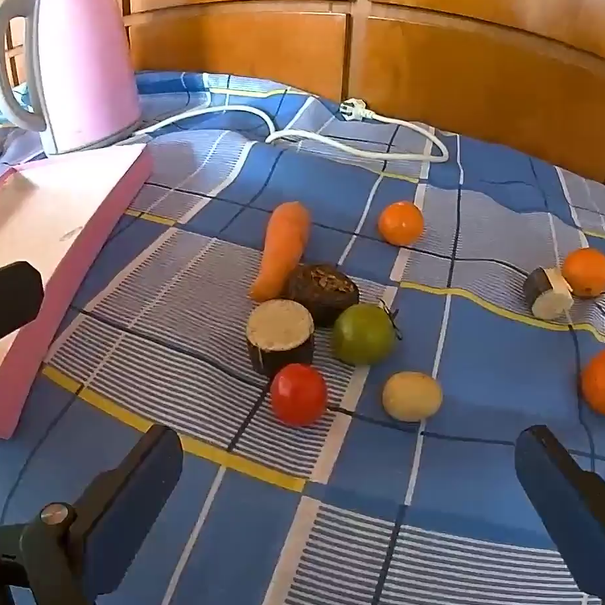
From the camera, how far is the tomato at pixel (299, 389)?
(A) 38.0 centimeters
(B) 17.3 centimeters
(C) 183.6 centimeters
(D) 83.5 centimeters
B
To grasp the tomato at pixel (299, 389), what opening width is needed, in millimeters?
25 millimeters.
